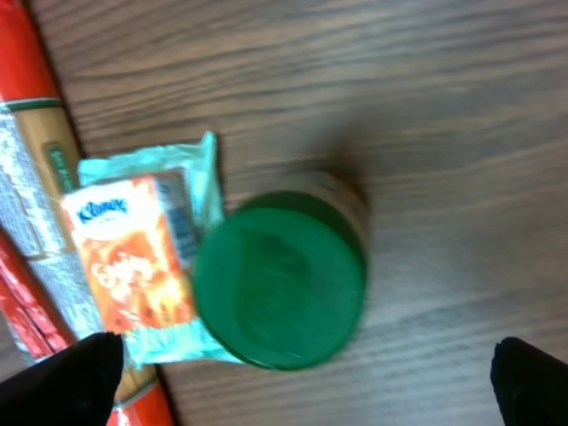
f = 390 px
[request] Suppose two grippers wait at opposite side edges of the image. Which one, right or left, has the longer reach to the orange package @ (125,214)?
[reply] right
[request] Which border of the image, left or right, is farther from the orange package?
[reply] right
